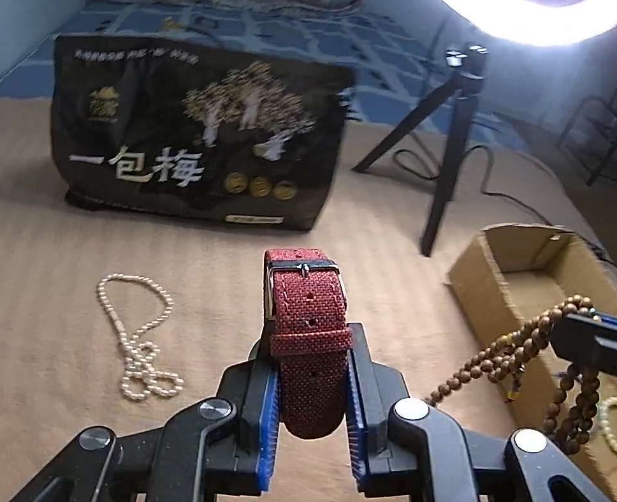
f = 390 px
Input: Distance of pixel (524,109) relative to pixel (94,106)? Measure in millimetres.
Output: Somewhere around 2176 millimetres.
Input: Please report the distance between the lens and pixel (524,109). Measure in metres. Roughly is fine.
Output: I'd estimate 1.82 metres.
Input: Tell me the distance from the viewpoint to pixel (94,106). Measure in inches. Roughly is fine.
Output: About 10 inches.
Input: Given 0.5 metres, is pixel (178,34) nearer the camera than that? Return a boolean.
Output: False
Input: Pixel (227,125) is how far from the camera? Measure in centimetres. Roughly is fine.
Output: 28 centimetres or so.
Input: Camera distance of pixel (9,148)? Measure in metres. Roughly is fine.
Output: Roughly 0.32 metres from the viewpoint.
